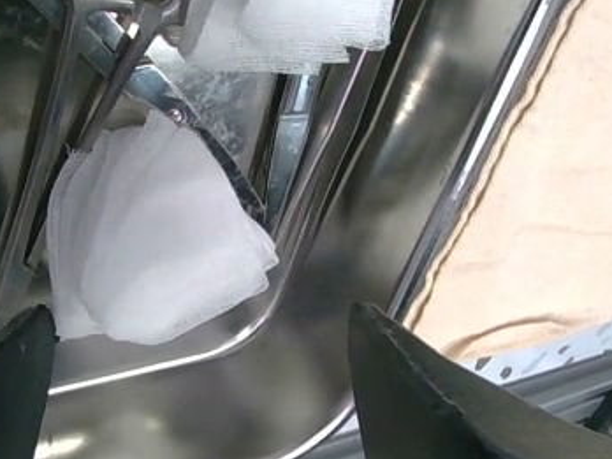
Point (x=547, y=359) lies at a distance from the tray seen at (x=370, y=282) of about 26.9 centimeters.
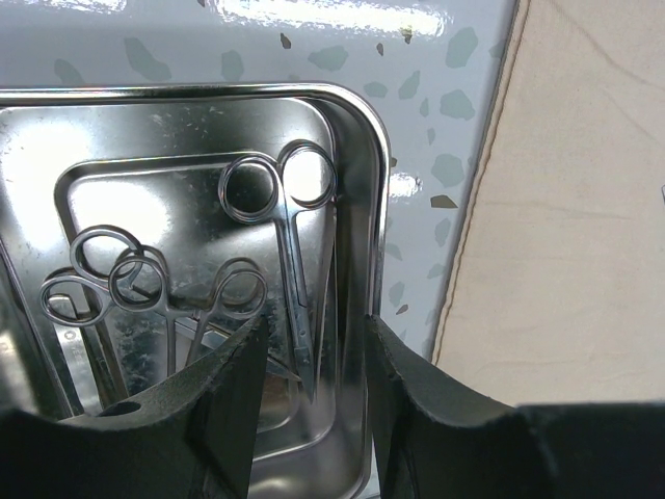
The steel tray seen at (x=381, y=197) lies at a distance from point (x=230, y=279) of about 8.9 centimeters.
